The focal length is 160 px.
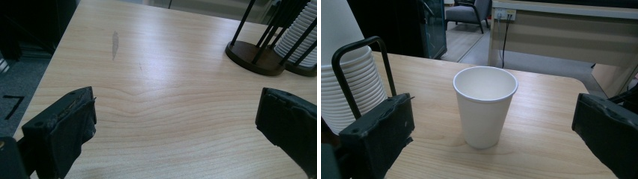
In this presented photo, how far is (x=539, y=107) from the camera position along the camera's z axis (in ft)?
0.972

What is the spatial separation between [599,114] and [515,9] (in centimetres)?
139.6

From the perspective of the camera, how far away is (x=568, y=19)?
4.098 ft

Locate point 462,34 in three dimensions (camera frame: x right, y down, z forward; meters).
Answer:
(-0.313, -1.064, 3.108)

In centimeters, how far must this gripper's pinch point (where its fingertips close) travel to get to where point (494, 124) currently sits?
8.4

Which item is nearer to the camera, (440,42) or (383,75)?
(383,75)

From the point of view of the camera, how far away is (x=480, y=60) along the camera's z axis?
2.106 m

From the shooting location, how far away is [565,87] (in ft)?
1.184

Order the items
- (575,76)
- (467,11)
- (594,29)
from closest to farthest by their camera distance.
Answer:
(594,29)
(575,76)
(467,11)

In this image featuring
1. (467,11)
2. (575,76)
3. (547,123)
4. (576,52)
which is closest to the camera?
(547,123)

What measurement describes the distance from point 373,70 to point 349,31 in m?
0.051

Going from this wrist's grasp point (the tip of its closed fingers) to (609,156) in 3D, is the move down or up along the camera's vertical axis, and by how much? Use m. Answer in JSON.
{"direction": "down", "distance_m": 0.021}

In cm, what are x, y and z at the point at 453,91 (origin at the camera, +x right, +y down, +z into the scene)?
(-5.2, 0.4, 32.8)

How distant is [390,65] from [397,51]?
3.589 ft

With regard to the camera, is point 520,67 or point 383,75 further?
point 520,67

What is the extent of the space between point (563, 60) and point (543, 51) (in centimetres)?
102.1

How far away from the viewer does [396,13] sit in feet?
4.009

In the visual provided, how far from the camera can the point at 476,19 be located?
3132 millimetres

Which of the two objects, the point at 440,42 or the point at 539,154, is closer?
the point at 539,154

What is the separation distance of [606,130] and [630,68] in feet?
5.683

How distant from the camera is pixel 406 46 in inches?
54.69

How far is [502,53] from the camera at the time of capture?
1.473 meters

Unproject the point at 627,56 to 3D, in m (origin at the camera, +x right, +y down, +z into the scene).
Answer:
(1.182, -0.264, 1.288)

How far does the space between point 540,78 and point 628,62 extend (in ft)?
4.666

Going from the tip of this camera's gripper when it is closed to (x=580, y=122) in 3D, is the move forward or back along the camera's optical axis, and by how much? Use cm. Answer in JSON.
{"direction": "back", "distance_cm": 2.9}

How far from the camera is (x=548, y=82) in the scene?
0.377 meters

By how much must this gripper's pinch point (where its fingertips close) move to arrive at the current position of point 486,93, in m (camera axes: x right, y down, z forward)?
(0.002, 0.000, 0.121)
